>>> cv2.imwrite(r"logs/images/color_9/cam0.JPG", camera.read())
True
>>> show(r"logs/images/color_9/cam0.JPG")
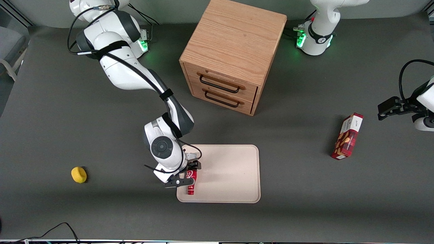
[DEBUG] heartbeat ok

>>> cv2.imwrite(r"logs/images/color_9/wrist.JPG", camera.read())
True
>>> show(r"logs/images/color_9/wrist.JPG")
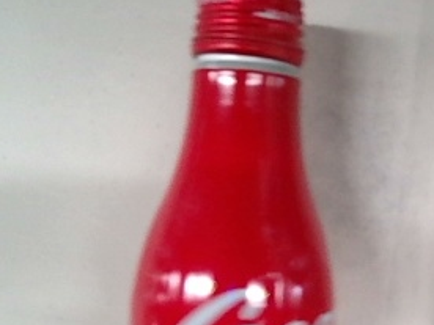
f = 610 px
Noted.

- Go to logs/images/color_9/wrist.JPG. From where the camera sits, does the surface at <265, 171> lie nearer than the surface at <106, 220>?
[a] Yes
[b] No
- a
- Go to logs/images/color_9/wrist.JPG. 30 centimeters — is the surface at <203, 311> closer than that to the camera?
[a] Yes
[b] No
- a
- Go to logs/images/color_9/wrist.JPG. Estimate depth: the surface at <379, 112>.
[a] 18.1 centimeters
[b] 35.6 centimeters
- a
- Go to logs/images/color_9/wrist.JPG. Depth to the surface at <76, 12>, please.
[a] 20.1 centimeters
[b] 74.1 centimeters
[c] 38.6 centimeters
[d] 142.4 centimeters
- a
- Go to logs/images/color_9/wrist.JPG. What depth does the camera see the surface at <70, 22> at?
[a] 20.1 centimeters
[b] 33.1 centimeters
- a
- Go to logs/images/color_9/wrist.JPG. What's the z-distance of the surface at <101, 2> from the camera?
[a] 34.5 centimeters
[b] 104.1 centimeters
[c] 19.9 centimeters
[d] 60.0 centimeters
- c
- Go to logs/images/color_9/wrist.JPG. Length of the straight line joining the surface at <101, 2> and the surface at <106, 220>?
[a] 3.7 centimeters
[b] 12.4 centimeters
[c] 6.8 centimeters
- c
